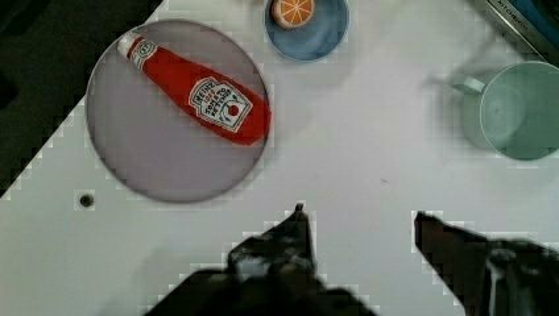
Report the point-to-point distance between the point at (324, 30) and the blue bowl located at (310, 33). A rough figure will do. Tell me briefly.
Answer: The distance is about 2cm.
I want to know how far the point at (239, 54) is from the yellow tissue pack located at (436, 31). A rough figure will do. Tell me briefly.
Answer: I don't see the yellow tissue pack anywhere in the frame.
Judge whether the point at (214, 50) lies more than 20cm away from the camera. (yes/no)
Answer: yes
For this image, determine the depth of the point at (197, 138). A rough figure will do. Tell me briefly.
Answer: Close to 55cm.
